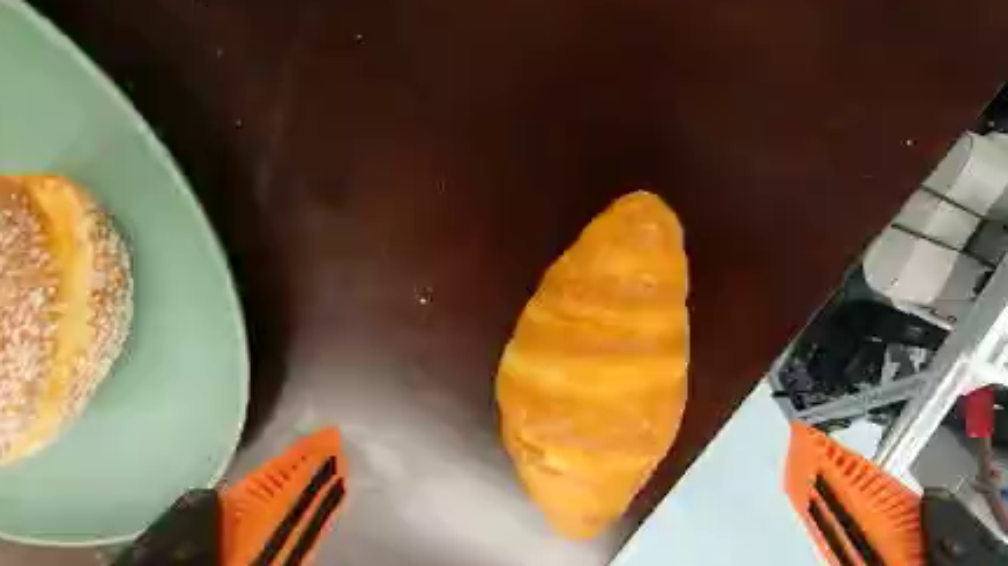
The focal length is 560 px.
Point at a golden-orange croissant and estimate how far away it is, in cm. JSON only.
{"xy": [595, 366], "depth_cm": 18.1}
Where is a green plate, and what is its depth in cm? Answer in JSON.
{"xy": [12, 101], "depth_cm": 19.3}
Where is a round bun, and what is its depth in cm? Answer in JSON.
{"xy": [1, 288], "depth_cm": 17.1}
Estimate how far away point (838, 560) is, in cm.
14.9
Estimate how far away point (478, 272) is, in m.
0.213
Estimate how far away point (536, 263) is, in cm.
21.0
